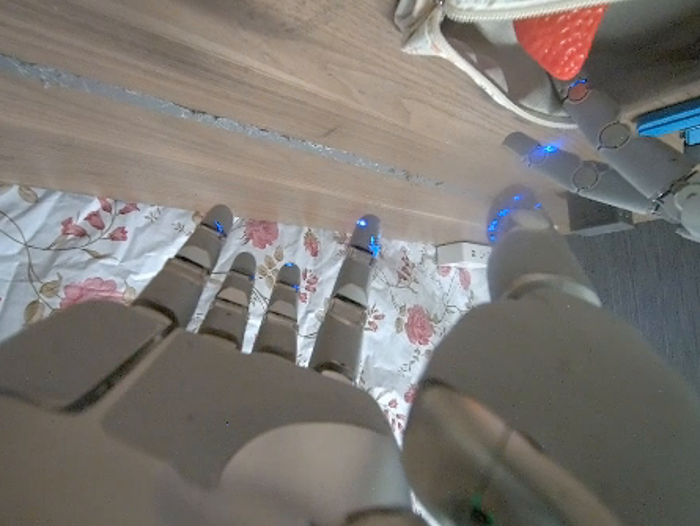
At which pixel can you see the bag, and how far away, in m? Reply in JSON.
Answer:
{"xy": [493, 14], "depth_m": 0.147}

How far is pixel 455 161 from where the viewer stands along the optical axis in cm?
39.5

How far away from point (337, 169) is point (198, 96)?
0.576ft

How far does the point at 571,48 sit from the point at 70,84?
292 millimetres

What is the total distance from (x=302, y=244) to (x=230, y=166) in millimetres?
270

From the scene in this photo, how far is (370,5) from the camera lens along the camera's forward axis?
0.626 ft

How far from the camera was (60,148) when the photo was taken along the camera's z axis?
30.3 cm

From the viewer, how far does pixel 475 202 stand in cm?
54.4

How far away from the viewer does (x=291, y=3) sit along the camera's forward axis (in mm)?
184

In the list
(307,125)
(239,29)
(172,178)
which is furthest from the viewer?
(172,178)

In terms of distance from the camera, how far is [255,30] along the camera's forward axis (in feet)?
0.65

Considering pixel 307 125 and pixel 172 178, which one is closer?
pixel 307 125

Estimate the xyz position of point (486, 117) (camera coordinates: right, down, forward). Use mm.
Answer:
(112, -112, 312)

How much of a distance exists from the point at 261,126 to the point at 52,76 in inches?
5.74

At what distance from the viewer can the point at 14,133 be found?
27.4cm

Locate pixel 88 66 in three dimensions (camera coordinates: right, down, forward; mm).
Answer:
(-167, -116, 210)

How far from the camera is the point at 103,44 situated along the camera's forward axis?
194 mm

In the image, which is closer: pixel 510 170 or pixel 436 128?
pixel 436 128
